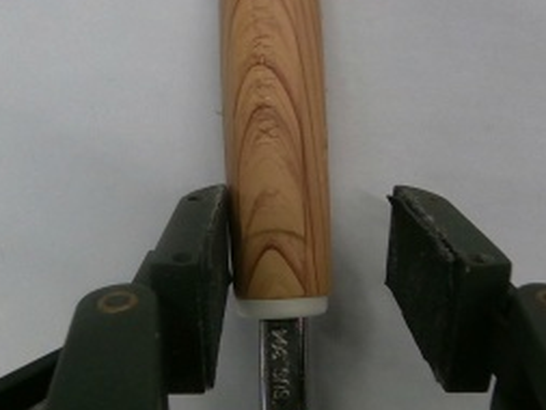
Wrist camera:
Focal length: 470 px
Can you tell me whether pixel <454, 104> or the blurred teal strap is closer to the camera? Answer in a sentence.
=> I can't answer that: there isn't a blurred teal strap in the photo.
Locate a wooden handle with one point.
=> <275, 121>
